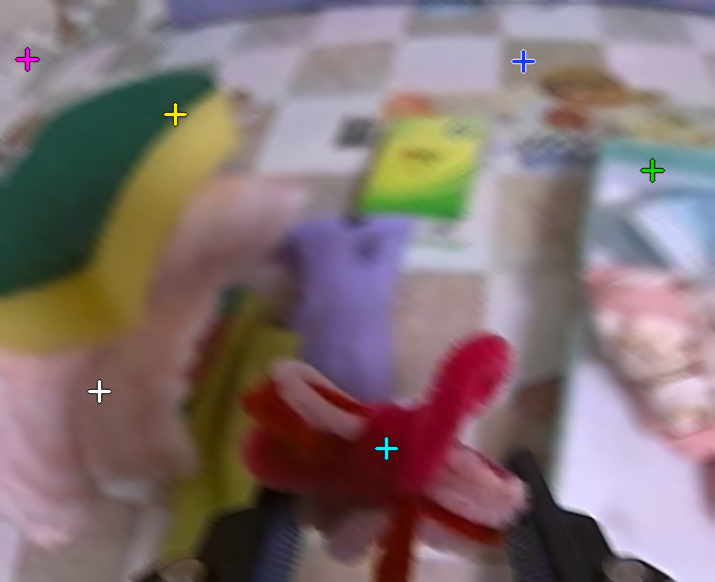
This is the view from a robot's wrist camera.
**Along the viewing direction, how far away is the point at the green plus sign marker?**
238 mm

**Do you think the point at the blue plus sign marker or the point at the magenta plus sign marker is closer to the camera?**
the point at the blue plus sign marker

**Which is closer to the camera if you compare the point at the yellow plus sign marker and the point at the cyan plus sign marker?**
the point at the cyan plus sign marker

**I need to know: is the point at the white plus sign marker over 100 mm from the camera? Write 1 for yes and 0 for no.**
1

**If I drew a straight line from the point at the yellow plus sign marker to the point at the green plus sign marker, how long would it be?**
206 mm

